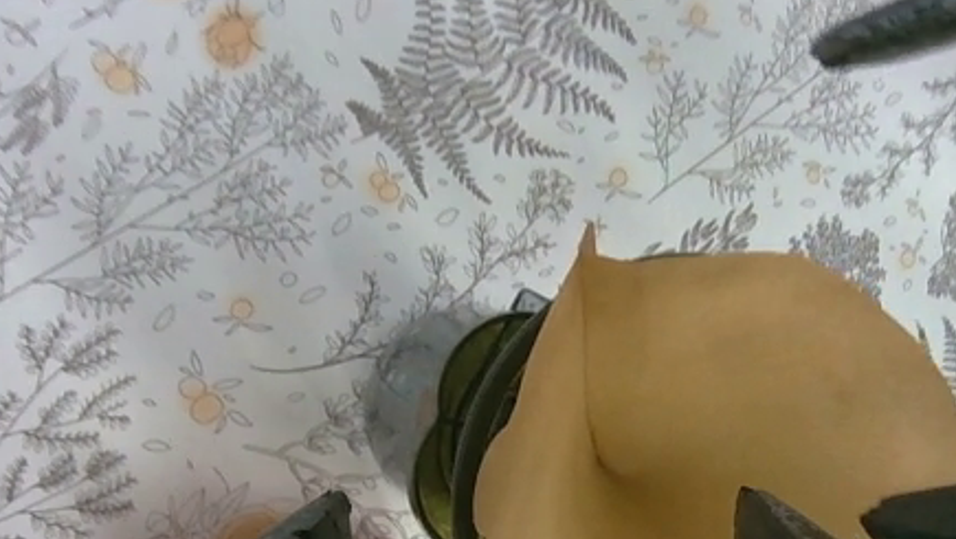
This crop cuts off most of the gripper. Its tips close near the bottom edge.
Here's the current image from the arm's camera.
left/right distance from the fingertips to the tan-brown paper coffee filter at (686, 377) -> 3.1 centimetres right
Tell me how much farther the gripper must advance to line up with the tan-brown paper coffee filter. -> About 4.0 centimetres
